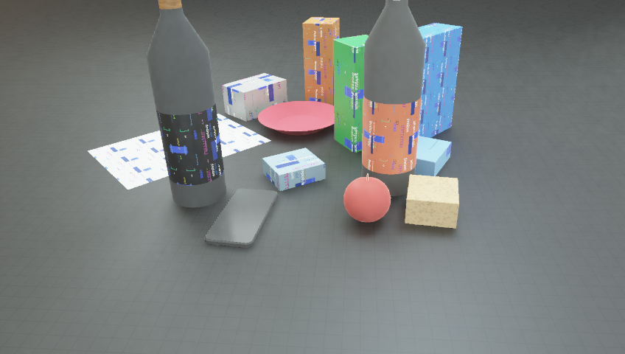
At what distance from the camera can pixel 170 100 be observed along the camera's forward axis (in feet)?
2.28

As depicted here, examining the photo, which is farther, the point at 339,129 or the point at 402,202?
the point at 339,129

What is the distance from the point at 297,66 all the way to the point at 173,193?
0.80 meters

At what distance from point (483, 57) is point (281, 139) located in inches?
32.69

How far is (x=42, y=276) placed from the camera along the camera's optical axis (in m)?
0.64

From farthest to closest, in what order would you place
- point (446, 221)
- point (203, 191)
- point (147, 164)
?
point (147, 164)
point (203, 191)
point (446, 221)

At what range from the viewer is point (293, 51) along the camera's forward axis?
64.35 inches

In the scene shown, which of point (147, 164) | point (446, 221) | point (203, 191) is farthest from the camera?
point (147, 164)

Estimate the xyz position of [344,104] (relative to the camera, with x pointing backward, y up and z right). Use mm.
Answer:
(-921, 136, 60)

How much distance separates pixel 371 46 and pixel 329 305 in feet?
1.19

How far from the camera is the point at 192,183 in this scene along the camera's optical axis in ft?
2.48

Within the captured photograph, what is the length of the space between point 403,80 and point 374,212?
193mm

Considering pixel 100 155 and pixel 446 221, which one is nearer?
pixel 446 221

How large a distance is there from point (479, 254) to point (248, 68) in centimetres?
101.6

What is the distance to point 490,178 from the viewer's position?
0.83 m

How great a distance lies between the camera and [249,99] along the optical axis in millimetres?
1079

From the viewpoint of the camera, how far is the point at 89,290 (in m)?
0.61

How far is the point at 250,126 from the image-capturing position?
1.07 meters

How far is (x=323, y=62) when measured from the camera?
1.10 metres

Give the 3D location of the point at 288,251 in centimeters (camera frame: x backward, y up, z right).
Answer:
(-66.8, -10.1, -3.2)

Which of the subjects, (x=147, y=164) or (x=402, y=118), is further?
(x=147, y=164)

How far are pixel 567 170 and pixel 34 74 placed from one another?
4.788ft

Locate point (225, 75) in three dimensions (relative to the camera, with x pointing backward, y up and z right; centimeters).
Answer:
(-141.5, 29.1, -24.9)
